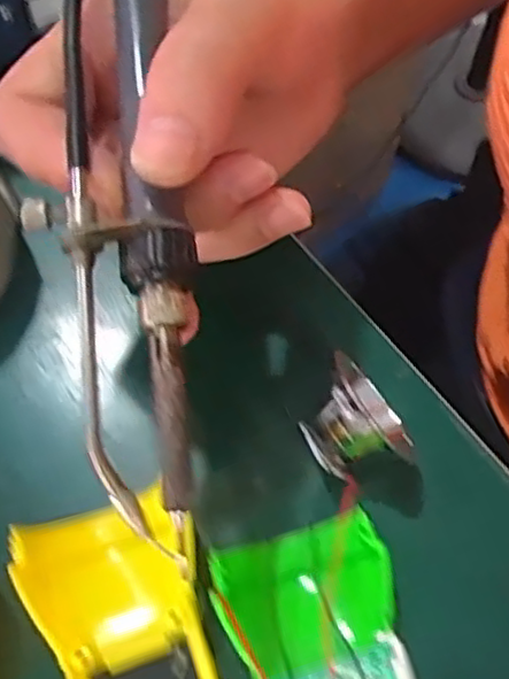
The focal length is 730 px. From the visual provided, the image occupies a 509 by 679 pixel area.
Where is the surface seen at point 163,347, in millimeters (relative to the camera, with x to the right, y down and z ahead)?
(-22, 2, 179)

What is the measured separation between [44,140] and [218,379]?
4.52 inches

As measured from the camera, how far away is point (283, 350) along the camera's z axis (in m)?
0.28

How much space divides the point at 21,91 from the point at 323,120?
0.11 metres

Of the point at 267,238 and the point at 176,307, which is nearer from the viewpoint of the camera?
the point at 176,307

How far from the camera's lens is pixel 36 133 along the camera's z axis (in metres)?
0.20

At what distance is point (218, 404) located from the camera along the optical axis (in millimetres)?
275

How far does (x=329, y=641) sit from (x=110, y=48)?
0.18 m

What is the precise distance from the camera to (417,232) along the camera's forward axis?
1.433 feet

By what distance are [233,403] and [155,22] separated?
0.14 m

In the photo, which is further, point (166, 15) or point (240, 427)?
point (240, 427)

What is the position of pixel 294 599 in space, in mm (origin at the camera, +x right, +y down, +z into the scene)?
(14, 86, 244)

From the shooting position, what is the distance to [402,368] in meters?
0.27

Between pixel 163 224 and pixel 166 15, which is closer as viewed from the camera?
pixel 163 224

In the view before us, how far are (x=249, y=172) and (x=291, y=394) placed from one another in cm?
10.2

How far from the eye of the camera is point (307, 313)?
11.21 inches

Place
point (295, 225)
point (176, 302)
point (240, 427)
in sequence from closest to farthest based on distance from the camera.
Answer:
point (176, 302) → point (295, 225) → point (240, 427)

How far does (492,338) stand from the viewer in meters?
0.33

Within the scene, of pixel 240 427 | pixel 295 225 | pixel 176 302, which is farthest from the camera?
pixel 240 427

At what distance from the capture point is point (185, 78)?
178 millimetres

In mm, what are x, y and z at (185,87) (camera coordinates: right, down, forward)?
(-17, -62, 177)

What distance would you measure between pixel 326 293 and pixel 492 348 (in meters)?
0.10

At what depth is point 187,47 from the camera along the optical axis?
17.9 cm
